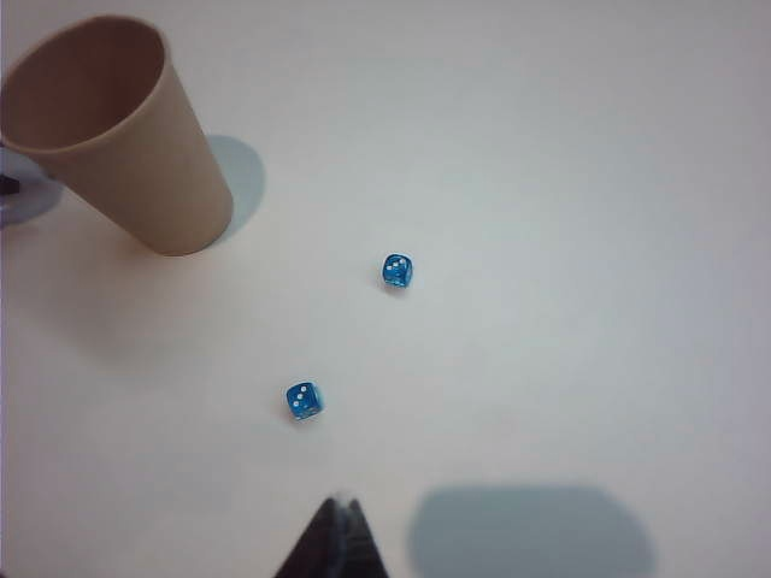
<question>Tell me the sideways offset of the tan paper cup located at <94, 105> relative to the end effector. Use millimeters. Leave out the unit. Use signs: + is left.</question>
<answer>136</answer>
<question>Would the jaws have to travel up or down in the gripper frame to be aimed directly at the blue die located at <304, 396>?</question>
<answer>down</answer>
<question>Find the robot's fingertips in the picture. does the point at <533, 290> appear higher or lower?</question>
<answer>Higher.</answer>
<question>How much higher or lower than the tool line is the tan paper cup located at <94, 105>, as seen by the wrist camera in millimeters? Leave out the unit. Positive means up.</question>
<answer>19</answer>
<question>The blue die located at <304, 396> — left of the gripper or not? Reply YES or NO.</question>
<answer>YES.</answer>
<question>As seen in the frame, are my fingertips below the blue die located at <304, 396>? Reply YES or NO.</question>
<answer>YES.</answer>
